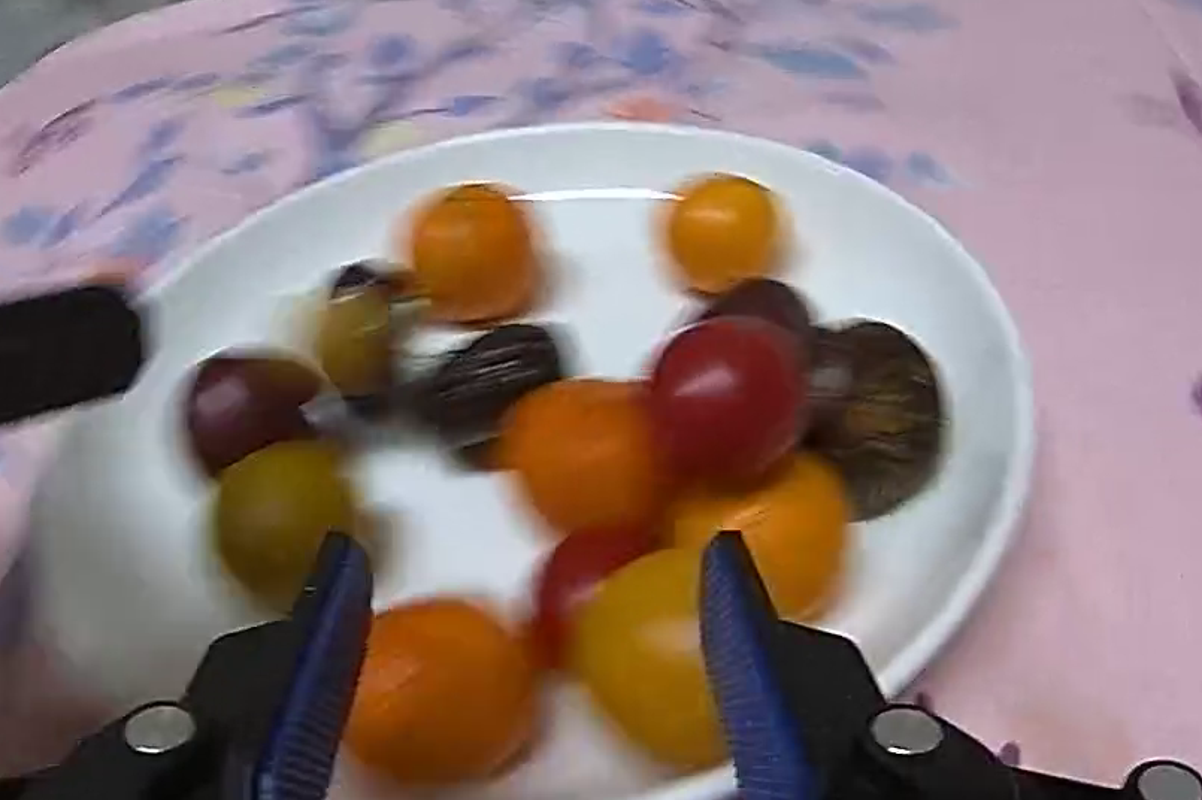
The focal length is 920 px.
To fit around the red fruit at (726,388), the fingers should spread 0.030 m.
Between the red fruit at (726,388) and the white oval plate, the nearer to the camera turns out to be the red fruit.
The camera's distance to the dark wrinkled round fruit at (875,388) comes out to 0.189 m.
